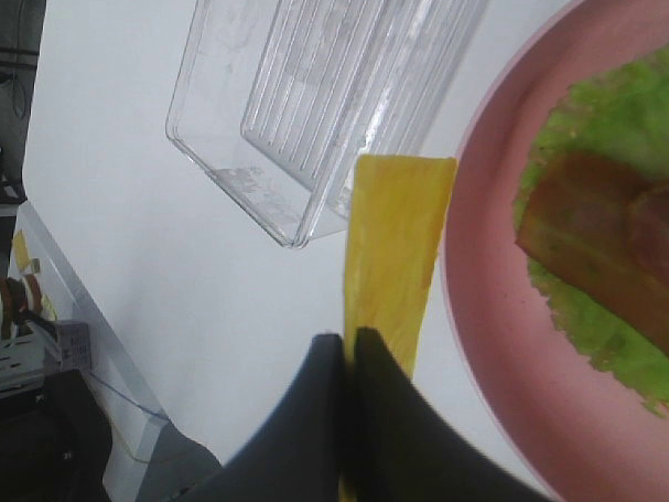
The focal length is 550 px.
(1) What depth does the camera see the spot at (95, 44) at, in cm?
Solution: around 50.2 cm
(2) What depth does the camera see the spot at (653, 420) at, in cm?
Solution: around 20.5 cm
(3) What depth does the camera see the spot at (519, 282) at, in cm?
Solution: around 23.1 cm
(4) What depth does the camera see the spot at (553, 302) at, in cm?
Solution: around 20.5 cm
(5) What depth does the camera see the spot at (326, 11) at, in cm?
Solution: around 30.6 cm
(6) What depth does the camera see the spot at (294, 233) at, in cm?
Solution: around 27.4 cm
